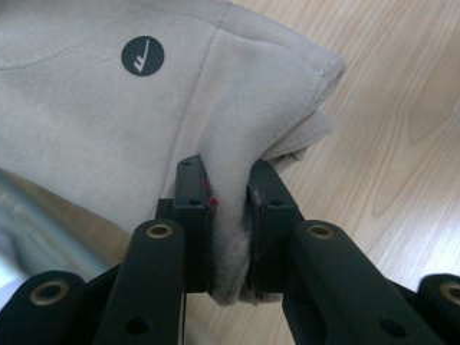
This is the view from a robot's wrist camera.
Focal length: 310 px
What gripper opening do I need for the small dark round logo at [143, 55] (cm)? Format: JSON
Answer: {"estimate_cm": 1.8}
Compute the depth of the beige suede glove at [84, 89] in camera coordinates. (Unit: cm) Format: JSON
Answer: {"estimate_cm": 12.8}
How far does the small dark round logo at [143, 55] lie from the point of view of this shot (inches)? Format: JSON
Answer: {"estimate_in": 5.1}
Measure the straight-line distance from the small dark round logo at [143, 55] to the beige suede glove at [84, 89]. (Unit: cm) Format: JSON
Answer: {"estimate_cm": 2.8}
